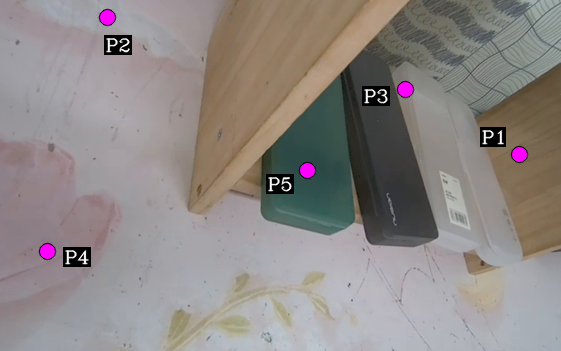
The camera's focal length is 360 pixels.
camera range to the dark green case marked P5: 0.27 m
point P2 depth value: 0.34 m
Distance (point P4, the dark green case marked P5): 0.18 m
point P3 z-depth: 0.41 m
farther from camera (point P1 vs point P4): point P1
